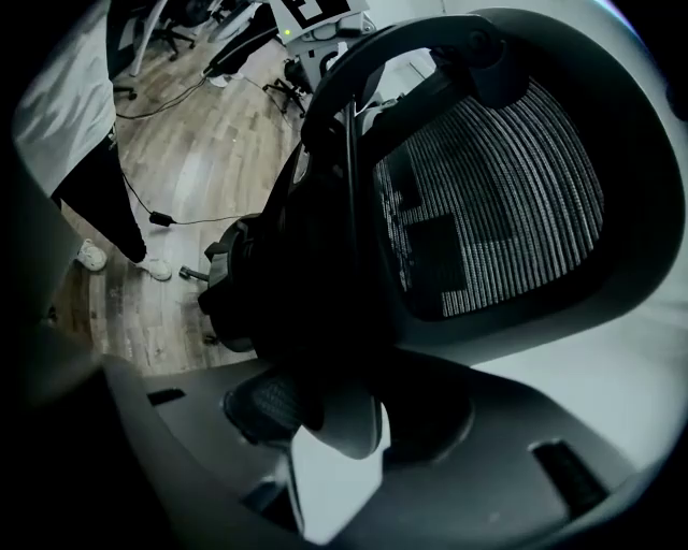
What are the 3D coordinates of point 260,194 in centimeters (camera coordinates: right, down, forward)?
(-65.6, -60.5, 111.8)

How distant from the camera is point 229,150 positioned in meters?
0.885

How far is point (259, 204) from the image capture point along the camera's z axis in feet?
3.628

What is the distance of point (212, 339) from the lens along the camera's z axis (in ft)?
2.353

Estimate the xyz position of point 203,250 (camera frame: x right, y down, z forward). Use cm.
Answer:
(-80.4, -12.3, 75.3)

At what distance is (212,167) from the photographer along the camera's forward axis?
789mm

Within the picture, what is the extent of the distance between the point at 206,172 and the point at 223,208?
280 millimetres

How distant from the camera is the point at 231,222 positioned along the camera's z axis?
915mm

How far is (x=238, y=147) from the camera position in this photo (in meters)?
0.942

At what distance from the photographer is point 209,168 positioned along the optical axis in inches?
30.33

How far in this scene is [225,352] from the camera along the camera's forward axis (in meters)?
0.760

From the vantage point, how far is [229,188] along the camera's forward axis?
0.904 meters

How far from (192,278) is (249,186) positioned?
774mm

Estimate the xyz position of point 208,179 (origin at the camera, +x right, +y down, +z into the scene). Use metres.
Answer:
(-0.874, -0.592, 0.773)

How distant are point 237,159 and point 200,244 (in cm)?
71.9
